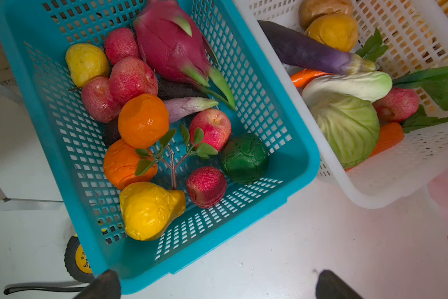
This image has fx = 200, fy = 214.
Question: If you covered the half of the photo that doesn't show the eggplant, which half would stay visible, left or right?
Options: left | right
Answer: right

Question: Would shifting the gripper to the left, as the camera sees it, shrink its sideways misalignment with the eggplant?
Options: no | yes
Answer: no

